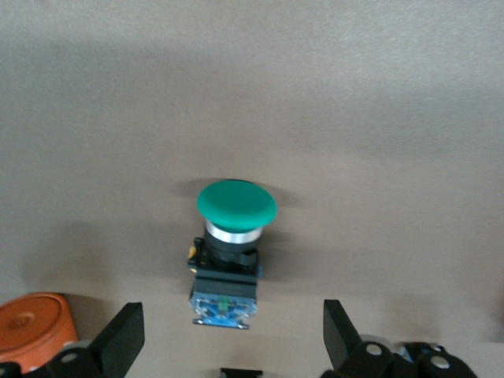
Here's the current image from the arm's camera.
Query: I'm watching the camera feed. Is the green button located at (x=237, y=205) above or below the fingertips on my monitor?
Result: Above
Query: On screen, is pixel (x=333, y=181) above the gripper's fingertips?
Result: Yes
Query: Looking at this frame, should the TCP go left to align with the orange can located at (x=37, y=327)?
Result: Yes
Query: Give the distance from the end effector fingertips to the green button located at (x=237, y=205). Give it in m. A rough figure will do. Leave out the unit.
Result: 0.06
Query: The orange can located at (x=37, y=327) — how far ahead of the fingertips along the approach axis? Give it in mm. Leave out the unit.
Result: 6
